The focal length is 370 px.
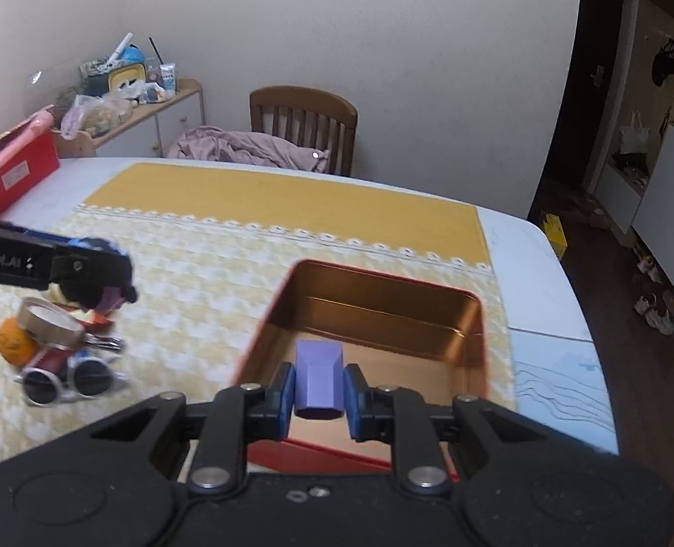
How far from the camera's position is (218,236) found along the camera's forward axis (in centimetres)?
48.1

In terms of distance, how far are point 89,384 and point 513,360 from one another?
42.4 cm

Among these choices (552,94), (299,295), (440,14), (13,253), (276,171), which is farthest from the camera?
(552,94)

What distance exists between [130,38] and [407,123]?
3.488ft

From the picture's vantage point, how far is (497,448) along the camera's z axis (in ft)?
0.209

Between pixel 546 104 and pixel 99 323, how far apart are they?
1354mm

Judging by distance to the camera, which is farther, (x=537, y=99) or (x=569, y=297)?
(x=537, y=99)

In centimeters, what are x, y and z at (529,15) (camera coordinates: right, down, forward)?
(62.5, -83.3, 83.9)

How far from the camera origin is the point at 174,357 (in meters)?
0.326

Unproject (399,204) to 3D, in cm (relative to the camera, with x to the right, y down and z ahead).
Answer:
(10.0, -11.0, 57.2)

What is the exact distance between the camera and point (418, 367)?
1.144ft

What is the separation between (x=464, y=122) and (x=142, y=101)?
1.085m

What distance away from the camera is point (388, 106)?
1.153 metres

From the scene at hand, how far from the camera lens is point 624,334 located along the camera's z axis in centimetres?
138.0

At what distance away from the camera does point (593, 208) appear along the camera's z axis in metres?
2.277

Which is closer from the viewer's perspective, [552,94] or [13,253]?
[13,253]

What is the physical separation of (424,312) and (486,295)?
11.4cm

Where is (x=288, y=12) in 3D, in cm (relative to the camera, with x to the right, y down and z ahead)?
(-15.0, -86.8, 98.4)

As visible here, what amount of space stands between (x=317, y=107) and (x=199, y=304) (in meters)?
0.909

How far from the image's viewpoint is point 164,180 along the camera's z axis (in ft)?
1.996

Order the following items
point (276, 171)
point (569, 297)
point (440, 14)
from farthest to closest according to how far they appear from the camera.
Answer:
1. point (440, 14)
2. point (276, 171)
3. point (569, 297)

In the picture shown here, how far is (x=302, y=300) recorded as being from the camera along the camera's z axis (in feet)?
1.246

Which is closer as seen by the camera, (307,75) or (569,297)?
(569,297)
